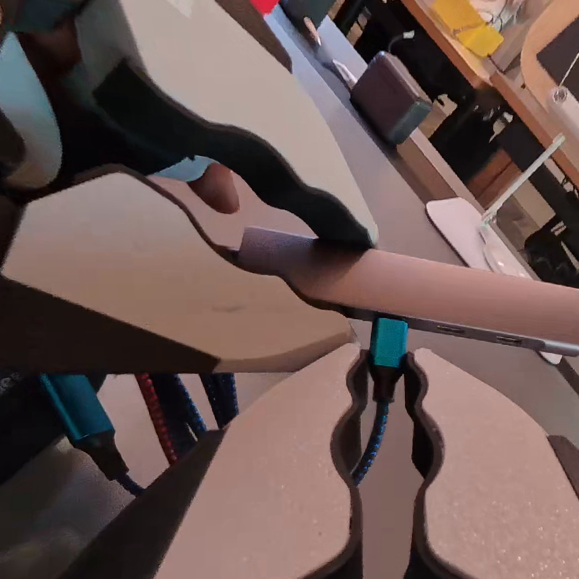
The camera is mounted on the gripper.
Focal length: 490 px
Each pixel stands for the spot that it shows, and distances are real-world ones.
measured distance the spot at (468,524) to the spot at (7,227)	0.085 meters
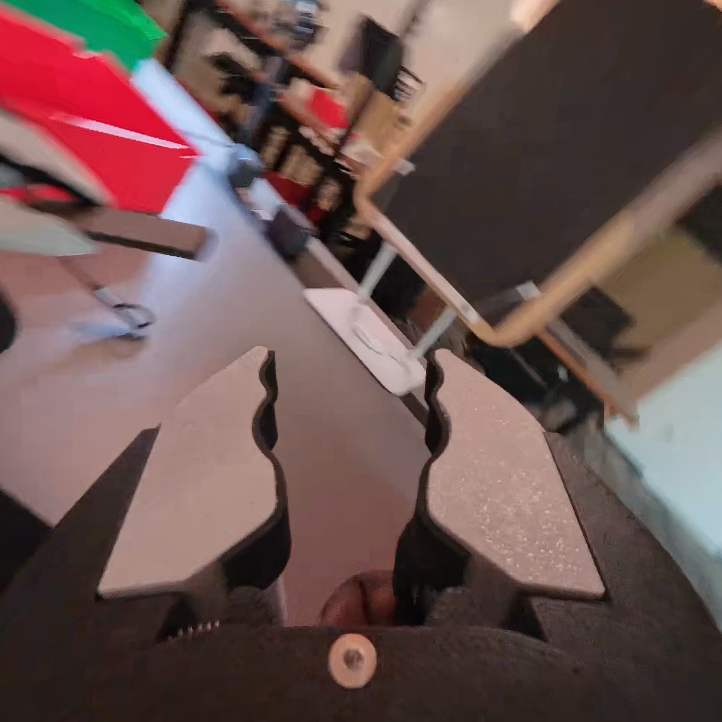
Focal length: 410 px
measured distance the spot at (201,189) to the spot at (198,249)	0.564 meters
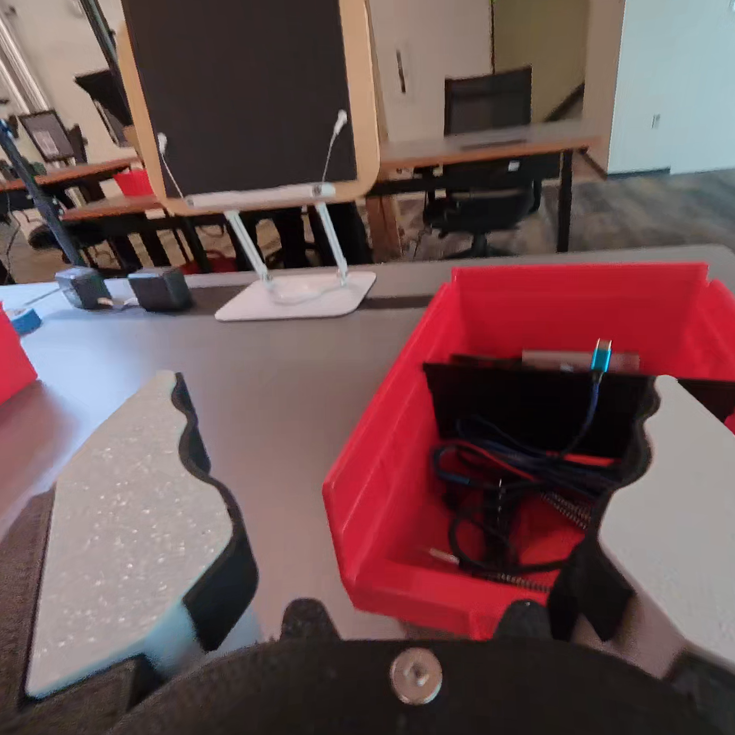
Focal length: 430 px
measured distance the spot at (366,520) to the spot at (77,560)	0.164 meters
